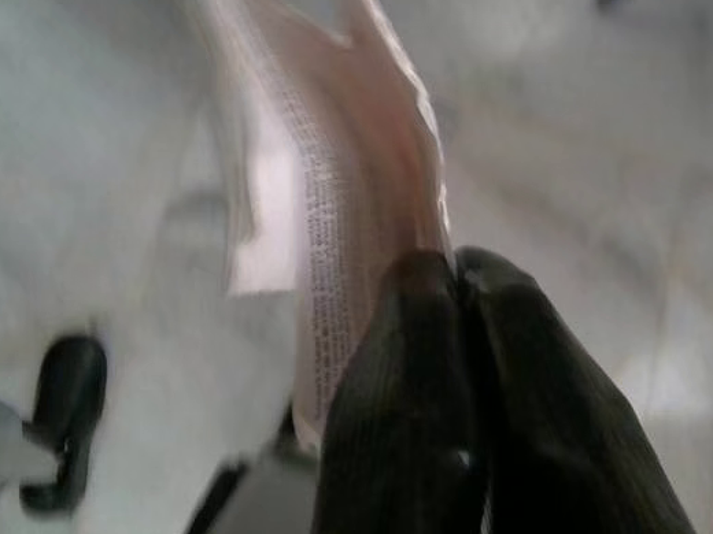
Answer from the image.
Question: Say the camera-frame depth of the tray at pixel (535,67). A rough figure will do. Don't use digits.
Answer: Not found.

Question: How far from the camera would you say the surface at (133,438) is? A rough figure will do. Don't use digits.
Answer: Sixty-three centimetres.

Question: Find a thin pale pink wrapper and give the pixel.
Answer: (322,177)

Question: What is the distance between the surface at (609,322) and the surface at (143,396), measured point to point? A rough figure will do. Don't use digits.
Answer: Fifty-five centimetres.

